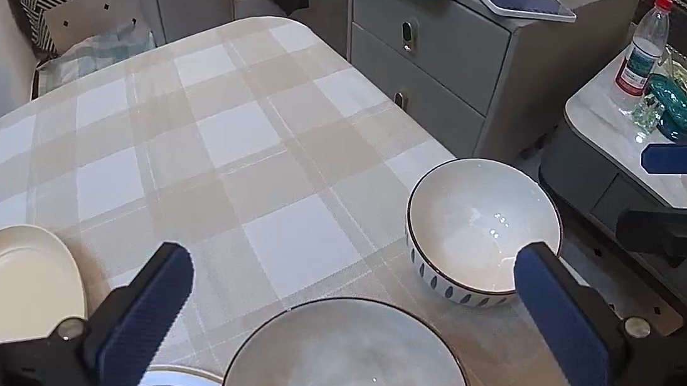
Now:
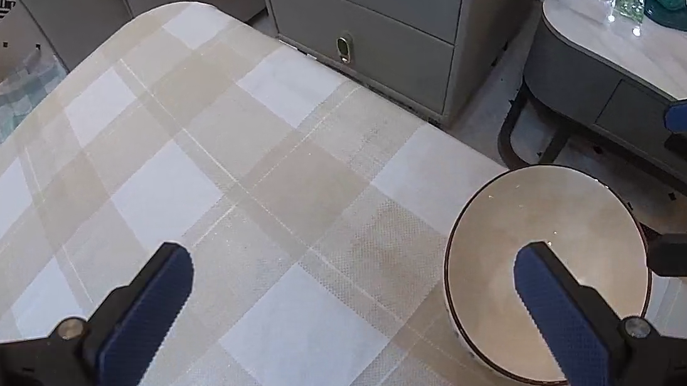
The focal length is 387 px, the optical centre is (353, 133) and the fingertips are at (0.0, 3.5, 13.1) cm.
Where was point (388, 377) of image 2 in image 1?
[352, 282]
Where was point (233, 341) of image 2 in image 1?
[252, 228]
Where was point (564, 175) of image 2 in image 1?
[504, 169]
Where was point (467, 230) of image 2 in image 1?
[426, 188]
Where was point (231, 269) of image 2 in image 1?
[268, 185]
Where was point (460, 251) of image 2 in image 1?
[420, 201]
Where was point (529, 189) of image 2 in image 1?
[475, 173]
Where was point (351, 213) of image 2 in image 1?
[365, 175]
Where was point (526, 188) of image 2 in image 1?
[473, 171]
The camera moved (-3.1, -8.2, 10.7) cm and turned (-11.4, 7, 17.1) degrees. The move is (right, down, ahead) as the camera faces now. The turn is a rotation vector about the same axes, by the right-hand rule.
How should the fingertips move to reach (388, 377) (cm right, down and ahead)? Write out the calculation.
Same point in image 1: (352, 282)
Lens distortion: too large to triangulate
Depth by eye: about 18.9 cm
Right of the camera: about 2.0 cm
Down from the camera: about 14.0 cm
From the fingertips = (right, down, depth) - fingertips = (2.0, 14.0, 18.9) - (0.0, 3.5, 13.1) = (2.0, 10.5, 5.8) cm
Would closing now pinch that exact spot? no
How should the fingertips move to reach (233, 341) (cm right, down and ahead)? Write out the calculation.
Same point in image 1: (252, 228)
Lens distortion: too large to triangulate
Depth by eye: about 20.5 cm
Right of the camera: about -7.4 cm
Down from the camera: about 12.8 cm
From the fingertips = (right, down, depth) - fingertips = (-7.4, 12.8, 20.5) - (0.0, 3.5, 13.1) = (-7.4, 9.3, 7.4) cm
Would closing now pinch that exact spot? no
